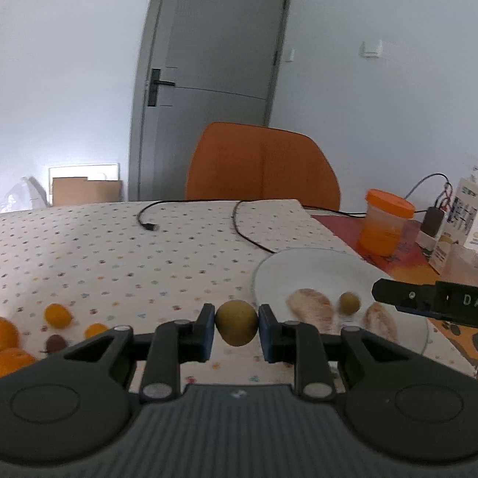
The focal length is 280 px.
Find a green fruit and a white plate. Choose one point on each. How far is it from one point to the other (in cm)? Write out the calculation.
Green fruit: pixel (236, 319), depth ~ 13.2 cm
White plate: pixel (332, 273), depth ~ 34.8 cm
Gap across the image ~ 12.4 cm
Depth gap = 34.8 - 13.2 = 21.6 cm
Total distance = sqrt(gap across the image**2 + depth gap**2) = sqrt(12.4**2 + 21.6**2) = 24.9 cm
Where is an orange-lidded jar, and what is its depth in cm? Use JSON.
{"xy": [387, 214], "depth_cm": 43.8}
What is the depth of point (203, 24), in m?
1.229
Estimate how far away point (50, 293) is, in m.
0.250
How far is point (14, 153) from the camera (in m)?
1.178
